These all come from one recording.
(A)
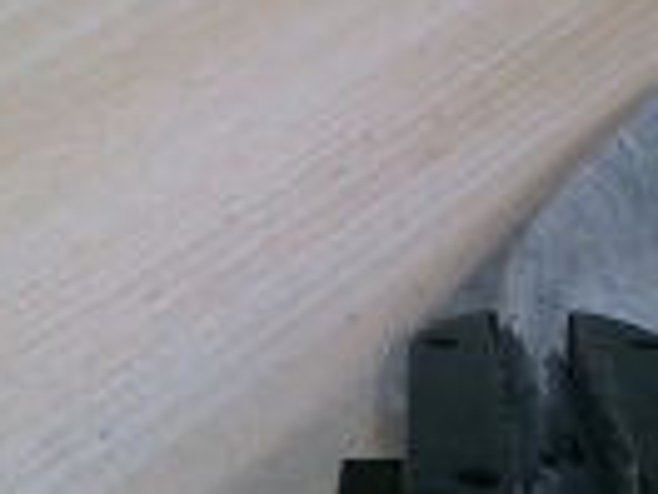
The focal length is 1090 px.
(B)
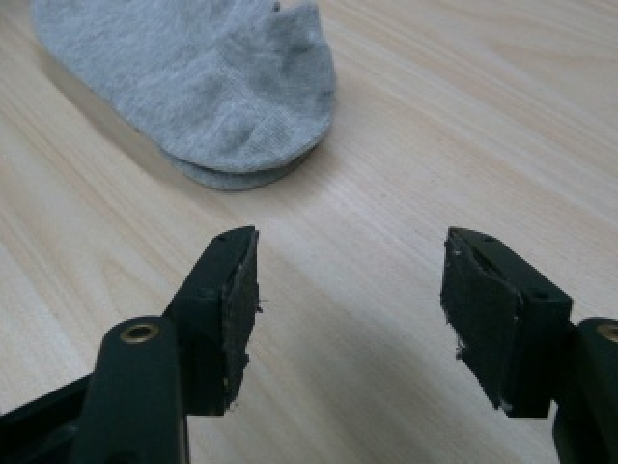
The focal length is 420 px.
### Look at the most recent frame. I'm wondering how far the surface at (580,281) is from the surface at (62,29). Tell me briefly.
I get 23.2cm.

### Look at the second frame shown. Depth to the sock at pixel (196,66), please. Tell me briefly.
16.3cm from the camera.

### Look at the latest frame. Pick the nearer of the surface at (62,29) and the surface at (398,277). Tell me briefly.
The surface at (398,277), I think.

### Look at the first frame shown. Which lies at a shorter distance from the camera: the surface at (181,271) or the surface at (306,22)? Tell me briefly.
Closer: the surface at (181,271)

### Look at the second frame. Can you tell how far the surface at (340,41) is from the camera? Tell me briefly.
Its depth is about 19.1cm.

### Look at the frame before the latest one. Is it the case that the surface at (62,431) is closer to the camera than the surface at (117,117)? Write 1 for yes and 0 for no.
1

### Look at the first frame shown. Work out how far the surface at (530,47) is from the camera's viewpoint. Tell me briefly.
16.8cm from the camera.

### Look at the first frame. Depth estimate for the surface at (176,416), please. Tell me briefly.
Roughly 13.1cm.

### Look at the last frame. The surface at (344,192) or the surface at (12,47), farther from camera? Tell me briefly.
It would be the surface at (12,47).

